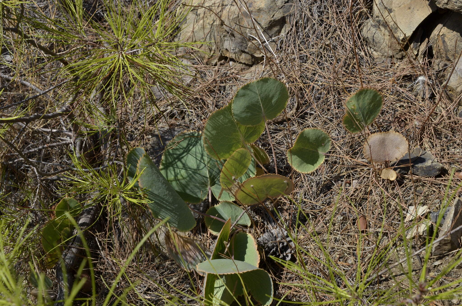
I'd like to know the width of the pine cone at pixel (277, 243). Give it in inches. 2.3 in
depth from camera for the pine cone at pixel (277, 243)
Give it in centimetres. 67.8 cm
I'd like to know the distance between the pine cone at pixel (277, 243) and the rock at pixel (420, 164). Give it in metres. 0.275 m
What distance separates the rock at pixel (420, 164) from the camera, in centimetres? 67.6 cm
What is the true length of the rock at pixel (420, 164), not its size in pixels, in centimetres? 8.7 cm
